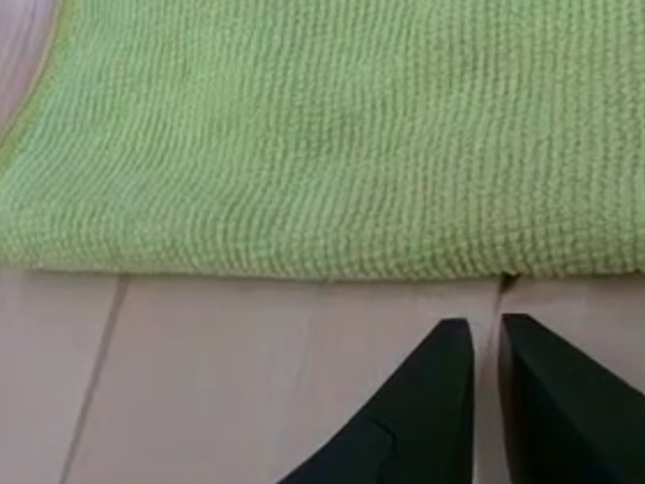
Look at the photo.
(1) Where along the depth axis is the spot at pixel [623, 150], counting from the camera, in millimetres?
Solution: 109
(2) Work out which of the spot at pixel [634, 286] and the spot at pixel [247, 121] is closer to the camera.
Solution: spot at pixel [634, 286]
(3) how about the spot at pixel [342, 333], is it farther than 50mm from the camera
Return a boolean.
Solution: True
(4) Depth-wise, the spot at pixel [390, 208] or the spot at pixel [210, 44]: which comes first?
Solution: spot at pixel [390, 208]
